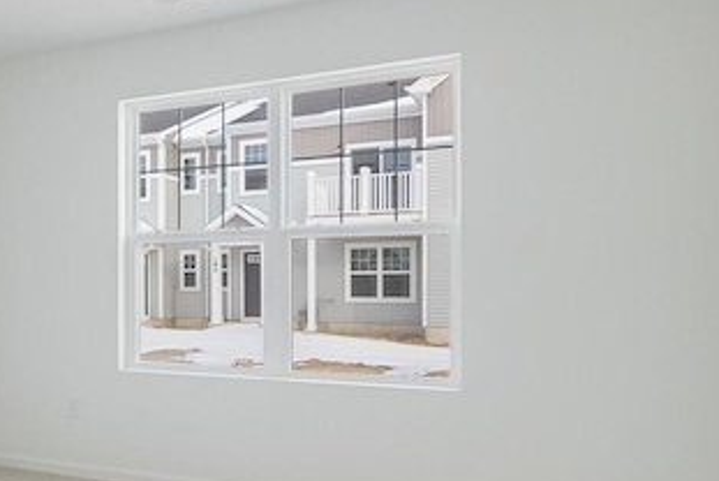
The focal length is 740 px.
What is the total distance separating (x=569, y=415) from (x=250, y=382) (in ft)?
5.03

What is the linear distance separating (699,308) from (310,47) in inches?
83.1

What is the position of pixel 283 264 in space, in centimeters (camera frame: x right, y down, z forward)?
(-41, 13, 398)

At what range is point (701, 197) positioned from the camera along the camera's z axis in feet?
10.9

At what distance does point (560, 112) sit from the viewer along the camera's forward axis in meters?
3.52

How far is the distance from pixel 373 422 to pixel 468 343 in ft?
1.94

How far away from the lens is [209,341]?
4.14 m

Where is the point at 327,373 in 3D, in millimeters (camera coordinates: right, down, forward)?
(-175, 695, 3871)

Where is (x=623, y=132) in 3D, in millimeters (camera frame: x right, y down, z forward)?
(1048, -423, 3427)

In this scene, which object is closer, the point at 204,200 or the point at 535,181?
the point at 535,181

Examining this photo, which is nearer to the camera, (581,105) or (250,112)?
(581,105)

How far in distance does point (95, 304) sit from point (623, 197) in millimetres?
2757

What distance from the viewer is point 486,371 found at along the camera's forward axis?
3.51 meters

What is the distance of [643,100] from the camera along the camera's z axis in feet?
11.2

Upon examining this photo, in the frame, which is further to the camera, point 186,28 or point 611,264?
point 186,28

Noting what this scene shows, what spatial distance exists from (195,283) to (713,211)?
250cm

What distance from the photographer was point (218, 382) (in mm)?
3921

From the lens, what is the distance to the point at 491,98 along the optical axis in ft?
11.8

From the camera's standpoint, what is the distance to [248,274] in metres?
4.08

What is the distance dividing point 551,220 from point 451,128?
26.0 inches

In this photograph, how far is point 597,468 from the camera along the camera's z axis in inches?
132
